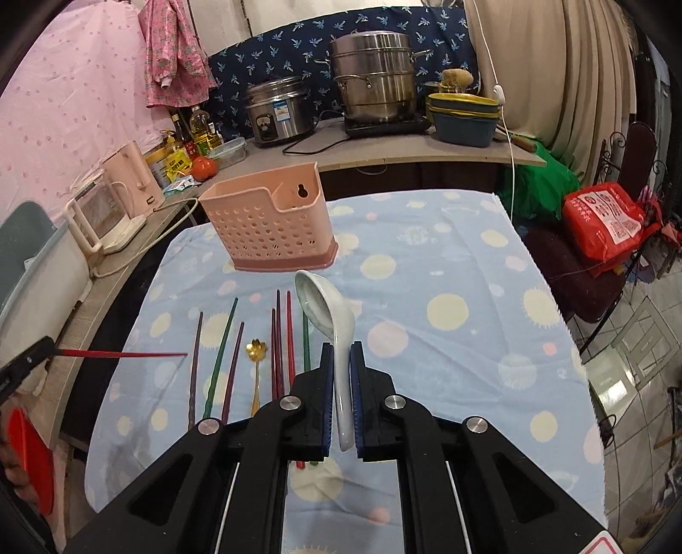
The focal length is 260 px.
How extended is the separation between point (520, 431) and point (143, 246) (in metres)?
0.758

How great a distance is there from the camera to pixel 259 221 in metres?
0.352

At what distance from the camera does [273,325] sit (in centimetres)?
33.8

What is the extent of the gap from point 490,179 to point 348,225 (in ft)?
1.959

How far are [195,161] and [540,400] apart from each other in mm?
1155

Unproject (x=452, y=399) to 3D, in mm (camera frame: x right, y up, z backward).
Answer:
(109, -113, -231)

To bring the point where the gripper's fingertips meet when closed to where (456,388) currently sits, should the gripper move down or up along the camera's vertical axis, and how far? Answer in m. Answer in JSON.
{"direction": "down", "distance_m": 0.068}

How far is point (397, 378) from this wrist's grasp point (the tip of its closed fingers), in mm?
155

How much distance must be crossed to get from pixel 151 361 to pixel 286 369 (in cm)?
24.6

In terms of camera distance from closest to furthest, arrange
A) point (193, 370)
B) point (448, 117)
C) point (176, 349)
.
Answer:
point (193, 370) → point (176, 349) → point (448, 117)

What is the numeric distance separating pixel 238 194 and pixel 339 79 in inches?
25.66

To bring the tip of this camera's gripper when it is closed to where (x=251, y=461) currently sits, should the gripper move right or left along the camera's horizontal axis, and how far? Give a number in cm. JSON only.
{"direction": "left", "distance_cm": 2.4}

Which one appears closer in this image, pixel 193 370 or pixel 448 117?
pixel 193 370

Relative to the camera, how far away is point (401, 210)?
1.557ft

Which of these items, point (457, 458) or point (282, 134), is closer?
point (457, 458)

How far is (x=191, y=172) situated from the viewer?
0.787 m

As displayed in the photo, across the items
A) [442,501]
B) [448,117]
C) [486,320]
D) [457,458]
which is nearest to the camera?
[442,501]

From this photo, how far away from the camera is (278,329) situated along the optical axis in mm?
333

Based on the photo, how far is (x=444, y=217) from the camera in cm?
44.0

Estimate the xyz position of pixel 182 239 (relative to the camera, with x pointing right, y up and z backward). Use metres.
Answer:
(-0.405, 0.119, -0.572)

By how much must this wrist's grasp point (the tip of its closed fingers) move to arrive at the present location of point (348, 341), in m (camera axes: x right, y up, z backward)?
(0.002, 0.010, 0.006)

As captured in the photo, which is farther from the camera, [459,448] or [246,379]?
[246,379]

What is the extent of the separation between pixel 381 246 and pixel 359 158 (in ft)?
1.168

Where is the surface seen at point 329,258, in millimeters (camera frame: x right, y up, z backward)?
(-20, 43, -404)

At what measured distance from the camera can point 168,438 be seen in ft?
0.788

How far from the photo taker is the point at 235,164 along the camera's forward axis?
2.759ft

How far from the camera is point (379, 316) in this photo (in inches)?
12.64
